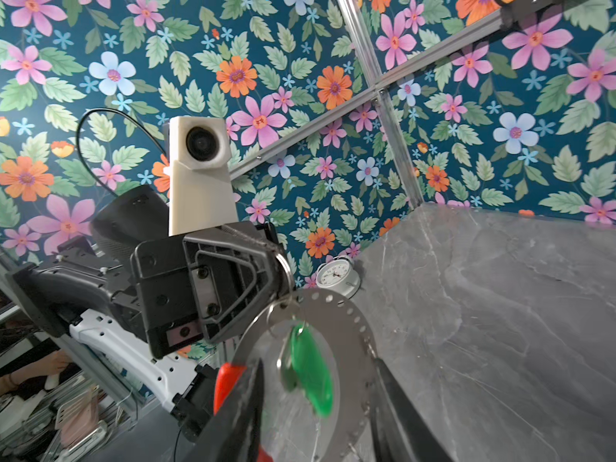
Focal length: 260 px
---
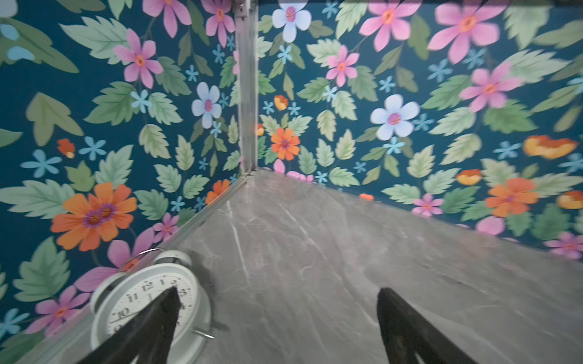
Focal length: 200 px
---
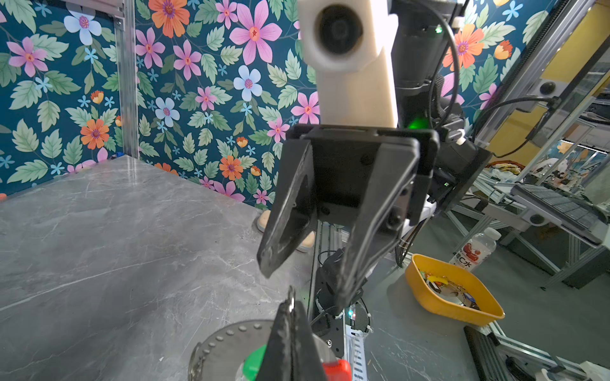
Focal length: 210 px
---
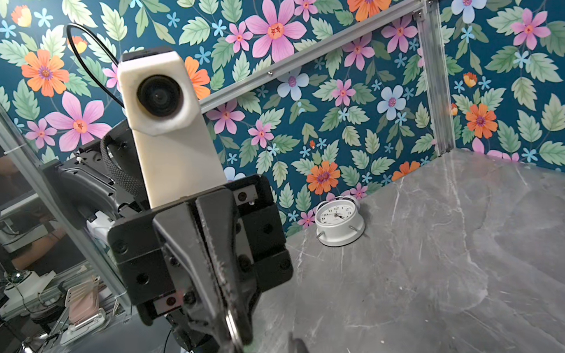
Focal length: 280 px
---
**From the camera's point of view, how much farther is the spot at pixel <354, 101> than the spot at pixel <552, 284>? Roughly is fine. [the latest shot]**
383 millimetres

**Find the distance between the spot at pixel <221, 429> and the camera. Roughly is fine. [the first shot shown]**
65 millimetres

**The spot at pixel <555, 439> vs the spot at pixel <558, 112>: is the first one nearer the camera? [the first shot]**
Yes

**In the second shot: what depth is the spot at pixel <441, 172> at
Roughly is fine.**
441 millimetres

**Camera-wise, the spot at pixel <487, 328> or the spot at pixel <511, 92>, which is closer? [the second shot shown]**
The spot at pixel <487, 328>

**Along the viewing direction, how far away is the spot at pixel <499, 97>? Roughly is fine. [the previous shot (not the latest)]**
518 millimetres

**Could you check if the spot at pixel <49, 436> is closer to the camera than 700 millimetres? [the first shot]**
No

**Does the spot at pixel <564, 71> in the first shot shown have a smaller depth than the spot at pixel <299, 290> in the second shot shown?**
No

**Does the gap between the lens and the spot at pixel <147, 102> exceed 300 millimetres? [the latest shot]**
No

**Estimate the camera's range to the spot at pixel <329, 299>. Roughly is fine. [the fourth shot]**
526 millimetres

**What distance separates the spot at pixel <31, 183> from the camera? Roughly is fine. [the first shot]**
570 millimetres

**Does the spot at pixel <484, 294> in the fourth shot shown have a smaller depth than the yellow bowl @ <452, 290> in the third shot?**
Yes

